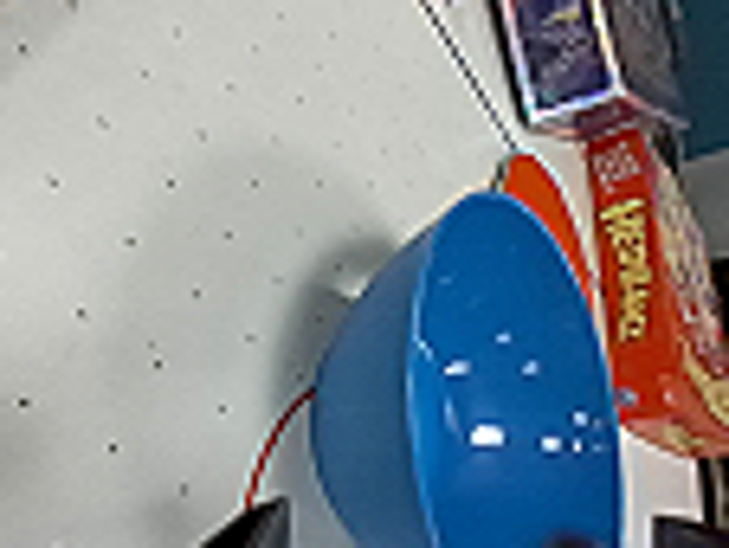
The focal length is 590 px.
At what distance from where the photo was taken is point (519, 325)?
0.262 meters

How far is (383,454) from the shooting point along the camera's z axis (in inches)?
5.90

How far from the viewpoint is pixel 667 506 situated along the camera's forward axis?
0.532 metres

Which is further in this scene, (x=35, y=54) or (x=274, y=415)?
(x=274, y=415)

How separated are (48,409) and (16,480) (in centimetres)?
1.7

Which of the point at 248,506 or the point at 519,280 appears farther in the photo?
the point at 519,280

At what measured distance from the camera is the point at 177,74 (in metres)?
0.198

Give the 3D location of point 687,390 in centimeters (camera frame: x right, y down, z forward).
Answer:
(25.1, 9.1, 45.2)

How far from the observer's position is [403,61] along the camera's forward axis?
323 millimetres

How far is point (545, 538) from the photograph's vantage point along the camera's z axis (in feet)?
0.774

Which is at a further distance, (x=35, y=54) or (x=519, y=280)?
(x=519, y=280)

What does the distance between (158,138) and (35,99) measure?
0.036 meters

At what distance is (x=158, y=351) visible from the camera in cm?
17.0

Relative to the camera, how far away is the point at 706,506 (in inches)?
24.62

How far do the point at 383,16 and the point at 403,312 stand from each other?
22.1cm

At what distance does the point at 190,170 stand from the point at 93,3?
0.056m

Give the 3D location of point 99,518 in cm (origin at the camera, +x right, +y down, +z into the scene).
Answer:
(-6.6, 6.2, 14.8)
